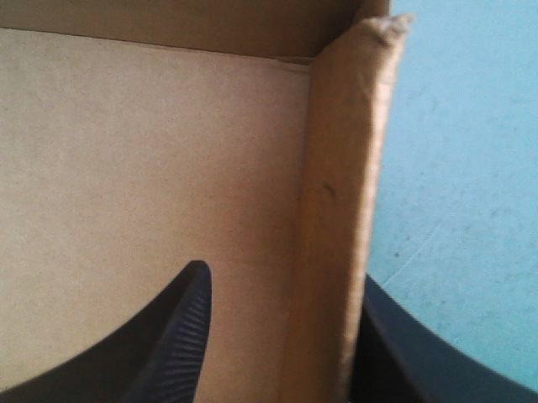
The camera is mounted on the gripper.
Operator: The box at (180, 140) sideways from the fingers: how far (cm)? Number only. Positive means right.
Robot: -4.1
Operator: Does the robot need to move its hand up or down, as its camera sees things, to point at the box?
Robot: up
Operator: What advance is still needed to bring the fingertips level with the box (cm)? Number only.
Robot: 7.8
